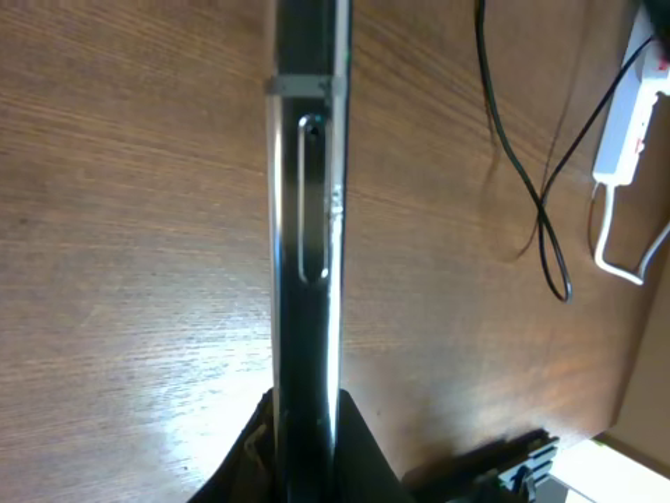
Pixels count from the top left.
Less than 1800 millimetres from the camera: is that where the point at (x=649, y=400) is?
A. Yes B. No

A.

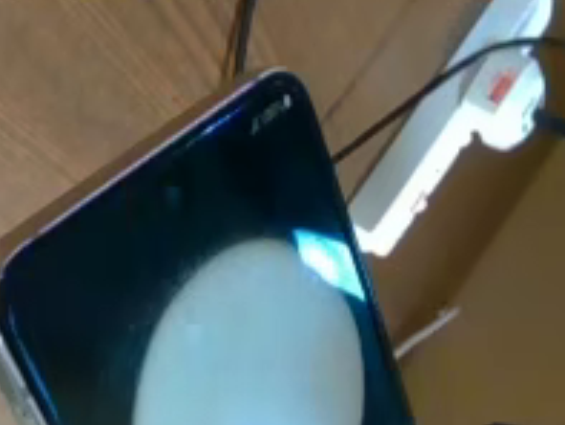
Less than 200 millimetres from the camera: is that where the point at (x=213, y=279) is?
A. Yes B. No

A.

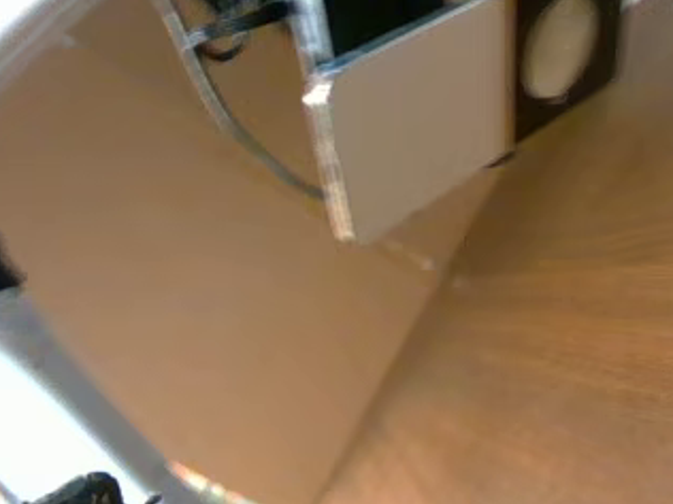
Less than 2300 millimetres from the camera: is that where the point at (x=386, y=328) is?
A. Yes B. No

A.

